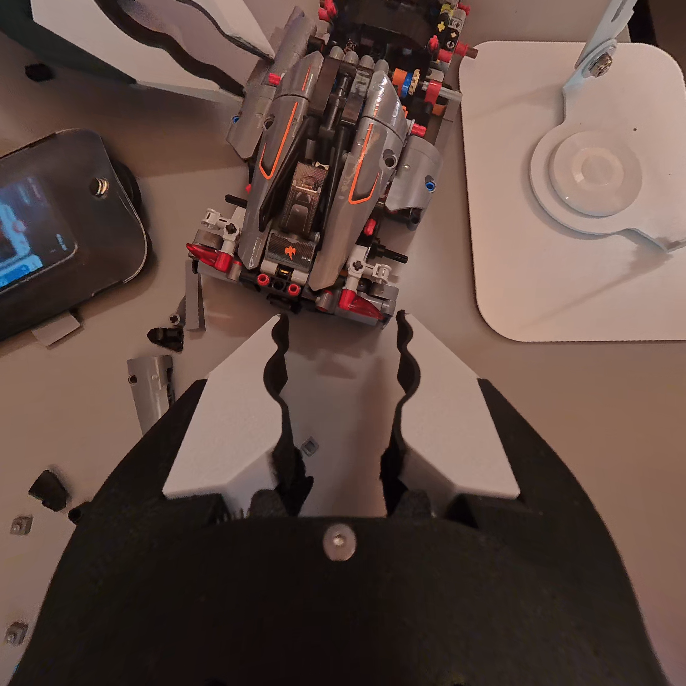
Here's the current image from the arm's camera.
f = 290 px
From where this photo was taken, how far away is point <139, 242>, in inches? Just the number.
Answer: 6.9
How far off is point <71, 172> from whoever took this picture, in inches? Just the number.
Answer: 7.0
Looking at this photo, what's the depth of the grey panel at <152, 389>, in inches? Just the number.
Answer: 6.5
